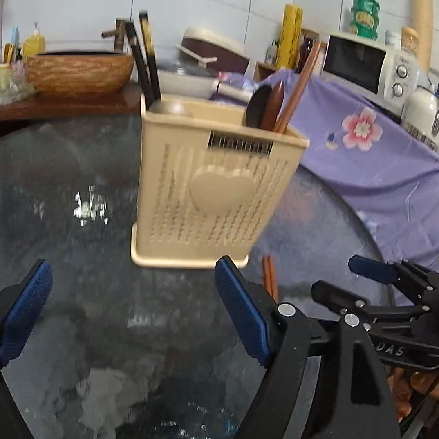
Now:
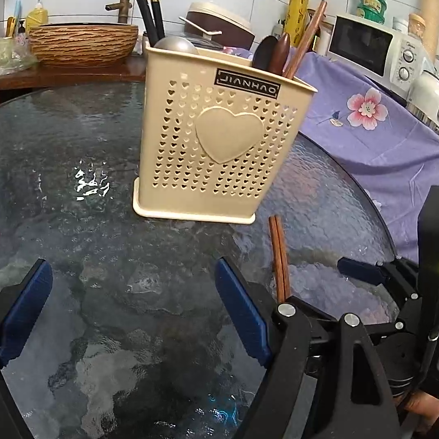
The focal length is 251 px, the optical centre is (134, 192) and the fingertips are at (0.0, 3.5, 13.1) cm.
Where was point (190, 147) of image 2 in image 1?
[184, 203]
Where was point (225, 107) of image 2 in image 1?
[218, 167]
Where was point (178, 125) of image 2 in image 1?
[172, 185]
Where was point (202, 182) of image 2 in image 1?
[197, 234]
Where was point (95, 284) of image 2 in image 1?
[95, 317]
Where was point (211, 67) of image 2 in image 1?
[205, 132]
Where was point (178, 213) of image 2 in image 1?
[174, 261]
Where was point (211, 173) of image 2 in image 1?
[204, 225]
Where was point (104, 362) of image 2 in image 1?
[104, 384]
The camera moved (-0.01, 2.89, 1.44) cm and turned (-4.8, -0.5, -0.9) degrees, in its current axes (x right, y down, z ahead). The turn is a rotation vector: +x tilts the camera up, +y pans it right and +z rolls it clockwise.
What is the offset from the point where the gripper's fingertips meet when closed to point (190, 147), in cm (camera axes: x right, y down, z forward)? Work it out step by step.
Same point in image 1: (184, 203)
Lens distortion: small
With the camera's turn undone = (184, 203) rotated by (4.8, 0.5, 0.9) degrees = (186, 183)
Disparity in y = 183 - 147 = 36 px
Pixels from centre = 183 - 192 = -9 px
Depth = (focal length * move down - pixels from centre * move ahead) / disparity = (251 * 2.89 - (-9) * 1.44) / 36 = (725.39 - (-12.96)) / 36 = 738.35 / 36 = 20.5 cm
Right of the camera = (x - centre x) * depth / focal length = (190 - 134) * 20.5 / 251 = 4.6 cm
Down from the camera = (y - centre y) * depth / focal length = (147 - 192) * 20.5 / 251 = -3.7 cm
Offset = (right, down, depth) - fingertips = (4.6, -3.7, 20.5) - (0.0, 3.5, 13.1) = (4.6, -7.2, 7.4) cm
Between the fingers? no
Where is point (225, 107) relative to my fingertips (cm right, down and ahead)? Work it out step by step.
Same point in image 1: (218, 167)
Lens distortion: too large to triangulate
Estimated depth ~ 17.0 cm
Right of the camera ~ 6.7 cm
Down from the camera ~ -6.3 cm
Offset = (right, down, depth) - fingertips = (6.7, -6.3, 17.0) - (0.0, 3.5, 13.1) = (6.7, -9.8, 3.9) cm
Between the fingers? no
